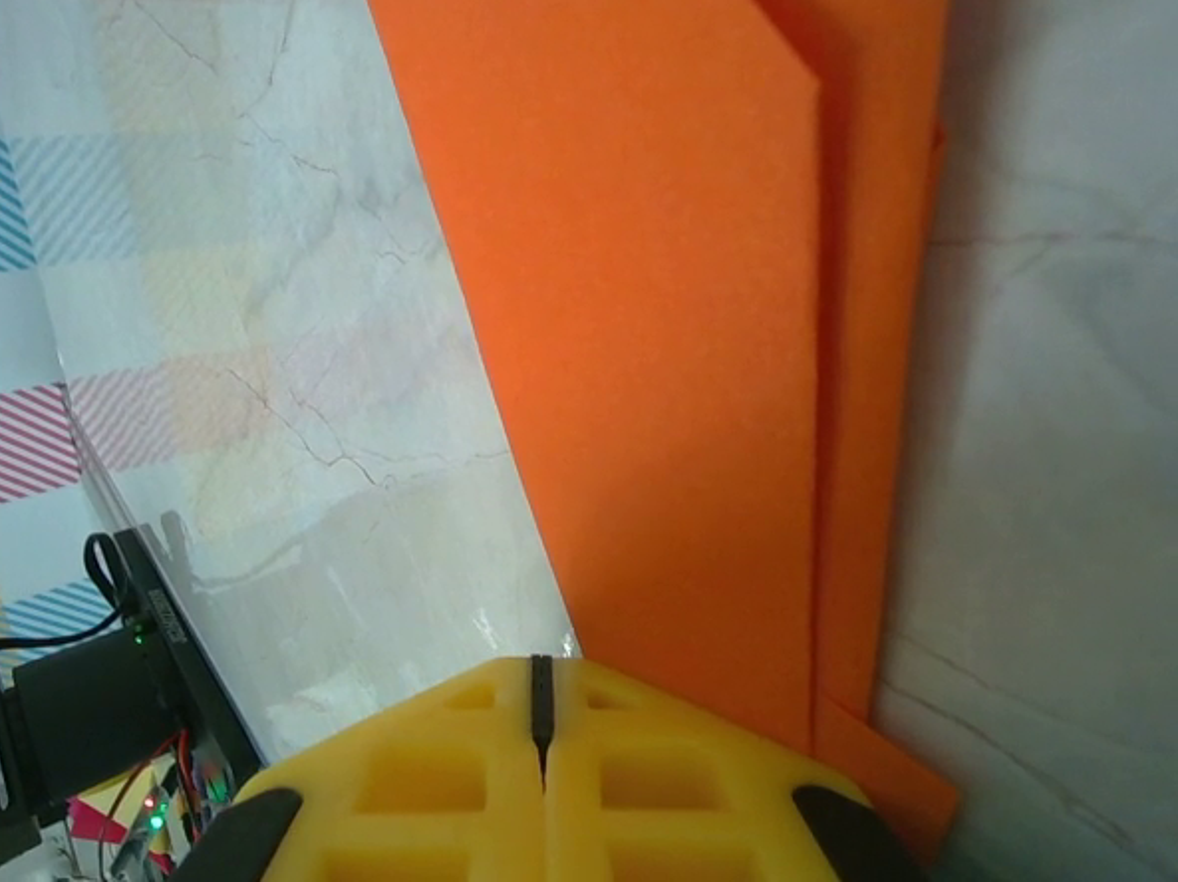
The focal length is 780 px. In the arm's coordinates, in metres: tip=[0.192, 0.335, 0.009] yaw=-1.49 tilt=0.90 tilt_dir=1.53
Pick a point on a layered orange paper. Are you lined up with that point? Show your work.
Layered orange paper: pixel (672, 122)
Spot straight below the gripper: (579, 683)
Error right in the image ≈ 0.015 m
Error up in the image ≈ 0.065 m
Image right, in the arm's axes = (cos(yaw), sin(yaw)) = (cos(-1.49), sin(-1.49)) = (0.081, -0.997)
Image up, in the arm's axes = (-sin(yaw), cos(yaw)) = (0.997, 0.081)
Move = error right · image right + error up · image up = 0.015 · (0.081, -0.997) + 0.065 · (0.997, 0.081) = (0.066, -0.010) m
Goal = tip + move = (0.192, 0.335) + (0.066, -0.010) = (0.258, 0.325) m
Length of the move = √(0.066² + (-0.010)²) = 0.067 m
Lined up (within 0.02 m)? 0.067 ≥ 0.02, so no
